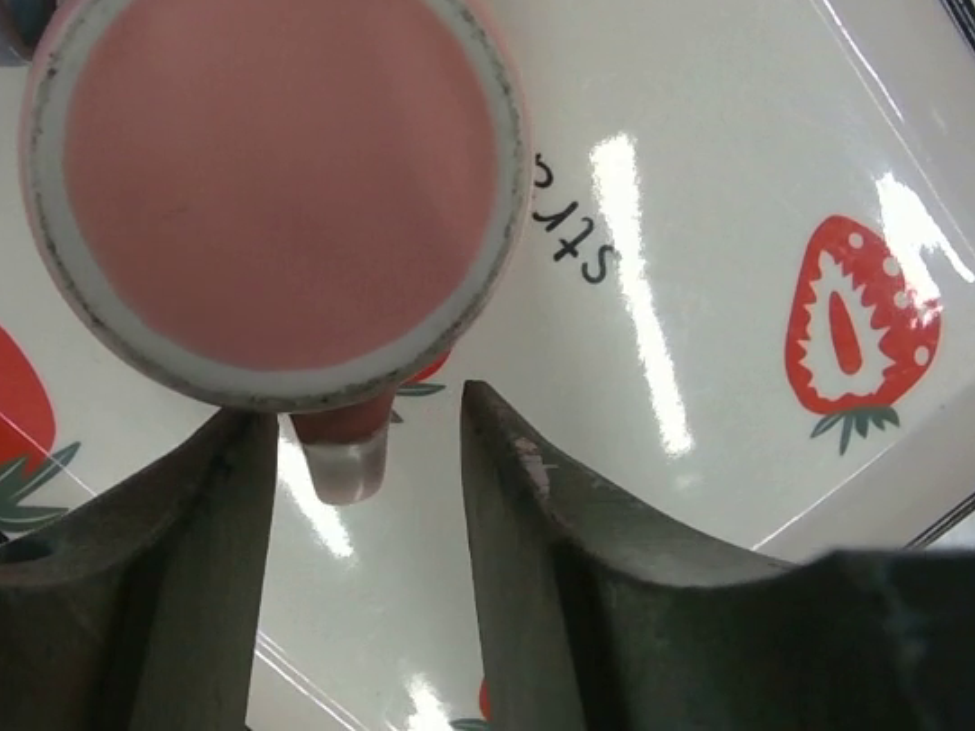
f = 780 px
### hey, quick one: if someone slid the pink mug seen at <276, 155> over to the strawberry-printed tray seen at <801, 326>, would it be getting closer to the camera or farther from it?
farther

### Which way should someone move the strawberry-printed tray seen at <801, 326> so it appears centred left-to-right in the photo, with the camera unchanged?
left

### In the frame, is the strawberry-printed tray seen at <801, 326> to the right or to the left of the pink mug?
right

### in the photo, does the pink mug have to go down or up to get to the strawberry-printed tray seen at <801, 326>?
down

